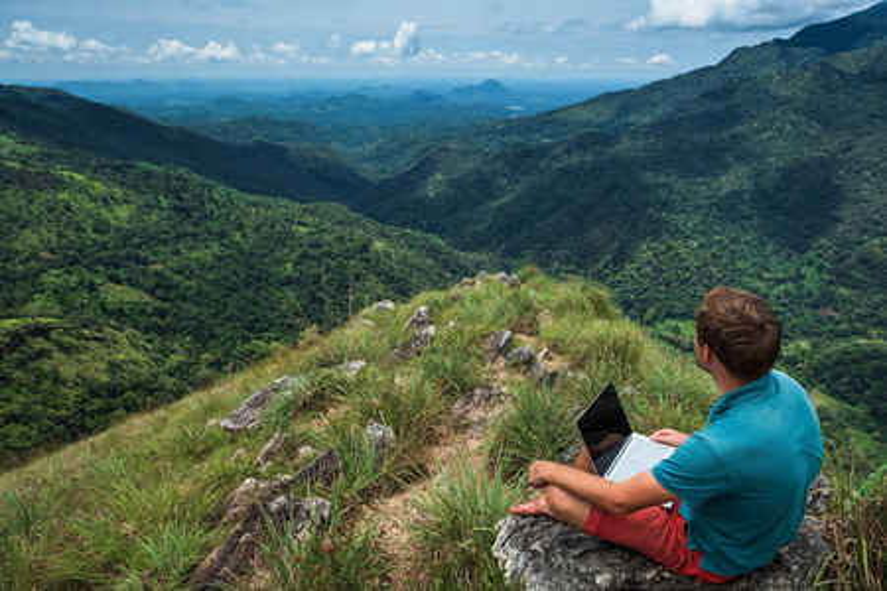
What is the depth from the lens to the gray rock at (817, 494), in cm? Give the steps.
Edges: (823, 473), (812, 514)
Real size across the line of sight ≈ 29.1 cm
Size in the image = sqrt((823 - 812)^2 + (514 - 473)^2) = 42 px
Focal length ≈ 430 px
Depth = focal length * real size / size in the image = 430 * 29.1 / 42 = 297.9 cm
